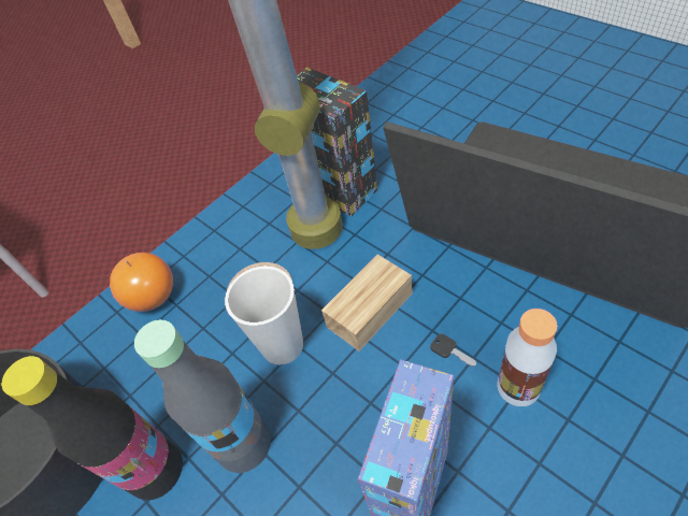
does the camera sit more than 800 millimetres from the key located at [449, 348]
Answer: No.
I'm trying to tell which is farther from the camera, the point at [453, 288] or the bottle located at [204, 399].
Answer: The point at [453, 288].
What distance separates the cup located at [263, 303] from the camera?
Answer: 608 millimetres.
